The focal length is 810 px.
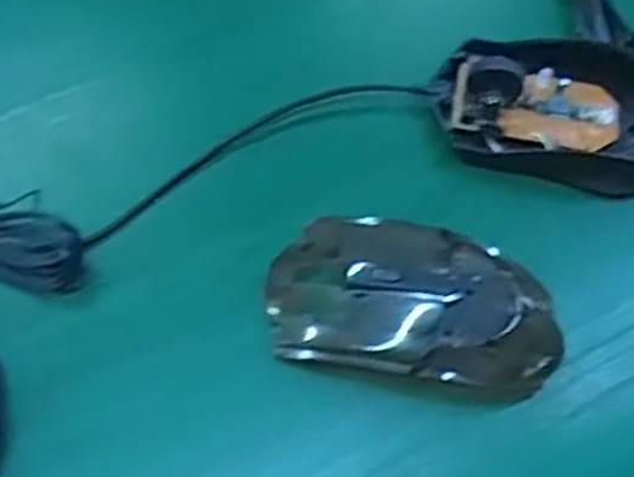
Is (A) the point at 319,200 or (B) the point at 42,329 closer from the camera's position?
(B) the point at 42,329

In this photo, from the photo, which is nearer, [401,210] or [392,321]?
[392,321]

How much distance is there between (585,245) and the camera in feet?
1.075

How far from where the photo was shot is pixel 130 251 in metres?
0.328

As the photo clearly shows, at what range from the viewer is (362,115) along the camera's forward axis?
0.353 metres

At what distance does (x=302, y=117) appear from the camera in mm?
356

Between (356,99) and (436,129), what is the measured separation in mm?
38

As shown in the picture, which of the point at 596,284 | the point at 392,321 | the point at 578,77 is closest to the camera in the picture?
the point at 392,321

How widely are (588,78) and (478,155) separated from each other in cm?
6.4

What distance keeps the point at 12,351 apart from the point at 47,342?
13 millimetres

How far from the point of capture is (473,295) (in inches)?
11.31

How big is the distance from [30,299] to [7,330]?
0.015 metres

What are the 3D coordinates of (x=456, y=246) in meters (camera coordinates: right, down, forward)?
(0.051, 0.003, 0.297)

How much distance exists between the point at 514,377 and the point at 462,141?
0.348ft

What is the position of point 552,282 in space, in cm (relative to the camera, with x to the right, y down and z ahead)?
(9.4, 1.7, 32.1)

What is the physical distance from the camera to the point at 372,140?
1.144 feet

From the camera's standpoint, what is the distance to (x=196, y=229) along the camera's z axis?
33.5cm

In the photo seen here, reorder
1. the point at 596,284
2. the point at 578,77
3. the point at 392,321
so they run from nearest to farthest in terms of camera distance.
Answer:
the point at 392,321 → the point at 596,284 → the point at 578,77

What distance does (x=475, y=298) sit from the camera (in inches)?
11.29

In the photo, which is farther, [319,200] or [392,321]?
[319,200]

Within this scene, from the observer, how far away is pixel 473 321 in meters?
0.282

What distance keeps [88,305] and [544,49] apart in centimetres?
22.1

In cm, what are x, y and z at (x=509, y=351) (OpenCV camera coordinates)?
(6.9, 4.1, 29.0)
